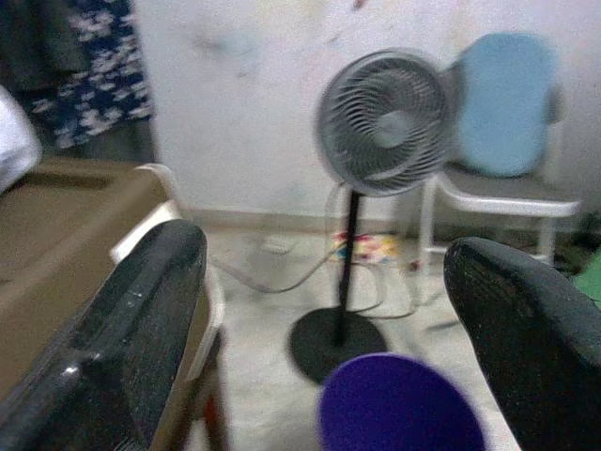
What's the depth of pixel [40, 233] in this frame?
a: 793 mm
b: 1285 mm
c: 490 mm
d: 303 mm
d
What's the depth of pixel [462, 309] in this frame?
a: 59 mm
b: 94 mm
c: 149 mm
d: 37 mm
b
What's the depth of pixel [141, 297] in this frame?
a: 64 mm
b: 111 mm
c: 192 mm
a
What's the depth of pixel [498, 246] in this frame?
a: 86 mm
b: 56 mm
a
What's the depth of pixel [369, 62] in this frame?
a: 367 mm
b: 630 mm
b
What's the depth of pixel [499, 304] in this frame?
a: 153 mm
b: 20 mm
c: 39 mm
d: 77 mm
d
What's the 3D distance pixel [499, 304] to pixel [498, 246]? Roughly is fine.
15 mm
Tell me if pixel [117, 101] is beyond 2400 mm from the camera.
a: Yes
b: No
b
